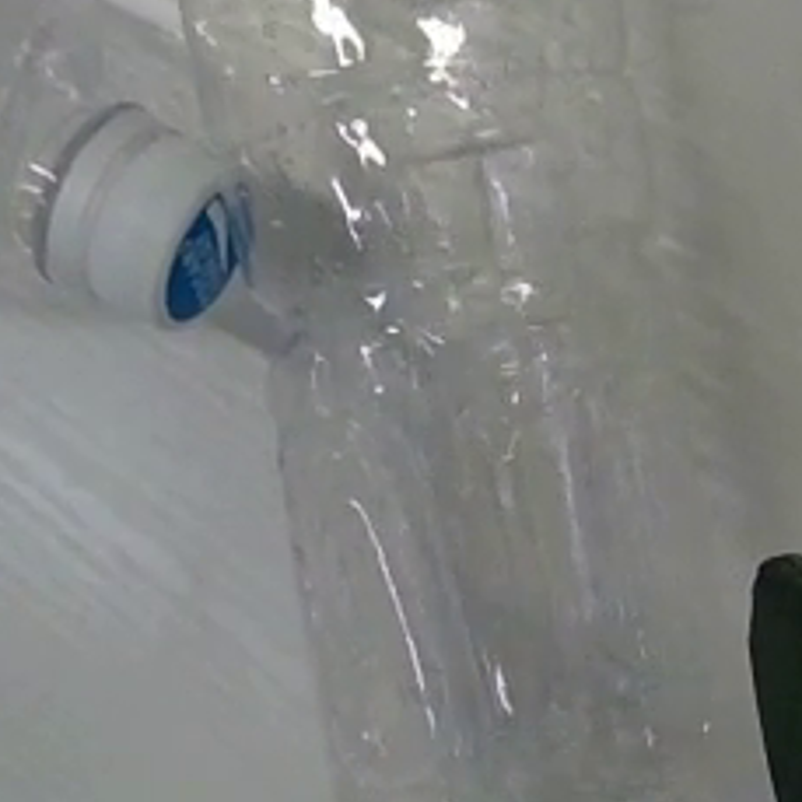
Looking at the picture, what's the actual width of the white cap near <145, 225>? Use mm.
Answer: Around 33 mm, I'd say.
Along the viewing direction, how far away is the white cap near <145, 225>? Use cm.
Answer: I'd say 21 cm.
